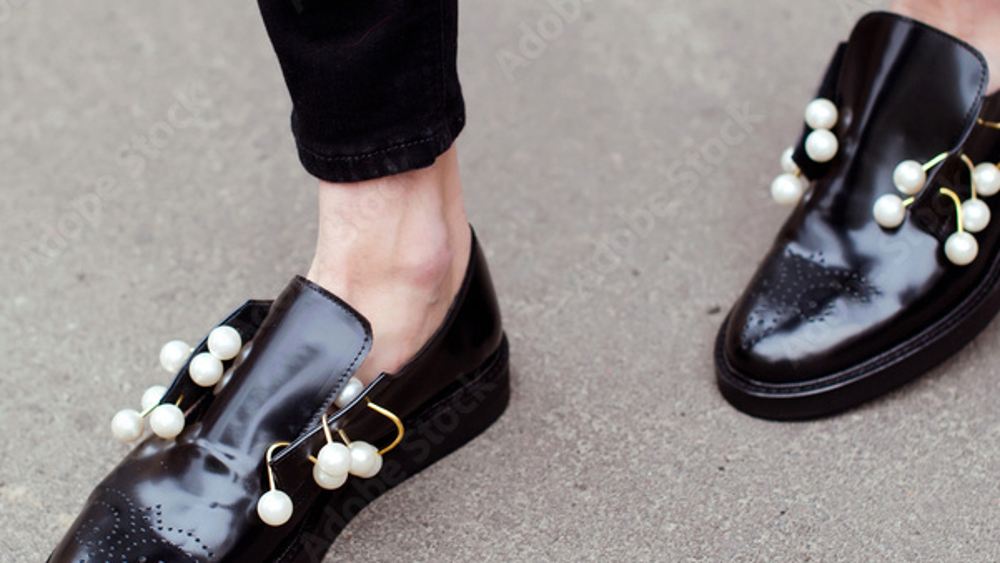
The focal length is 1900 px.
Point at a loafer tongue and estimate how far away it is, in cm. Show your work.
Pixel: (897, 107)
Endpoints: (834, 215), (940, 32)
Span in the image = √((940 - 834)² + (215 - 32)²) = 211 px
Actual span ≈ 9.4 cm
Distance = focal length × actual span / span in the image = 1900 × 9.4 / 211 = 84.6 cm
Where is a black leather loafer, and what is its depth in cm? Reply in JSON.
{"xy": [255, 477], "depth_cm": 75.1}
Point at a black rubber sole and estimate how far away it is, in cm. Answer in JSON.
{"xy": [290, 557], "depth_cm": 76.4}
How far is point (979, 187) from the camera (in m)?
0.83
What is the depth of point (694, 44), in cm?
109.3
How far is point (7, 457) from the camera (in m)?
0.84
